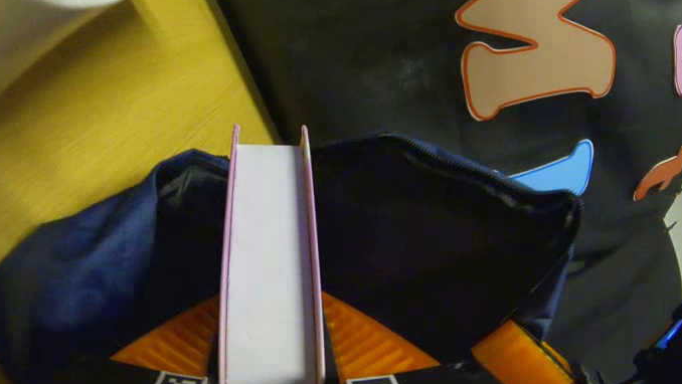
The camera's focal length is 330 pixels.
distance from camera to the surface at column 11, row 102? 4.1 in.
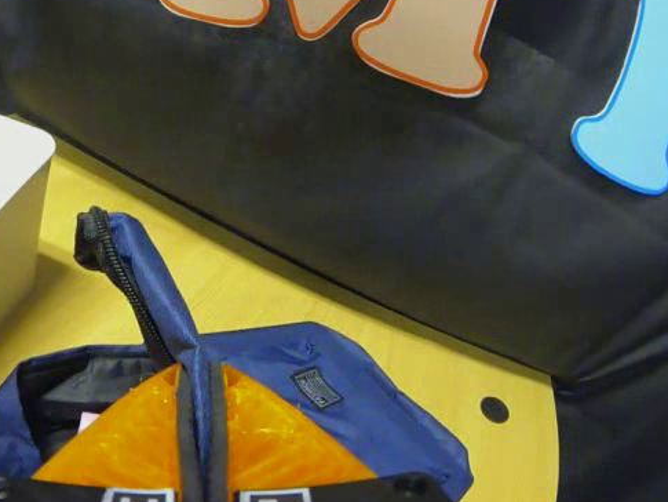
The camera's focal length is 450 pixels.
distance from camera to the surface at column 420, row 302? 25.3 in.
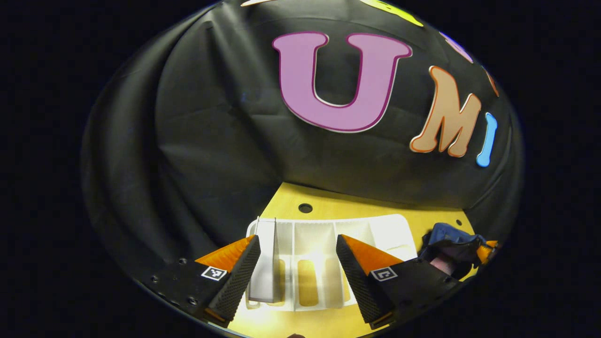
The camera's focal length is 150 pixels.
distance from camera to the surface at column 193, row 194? 16.2 in.
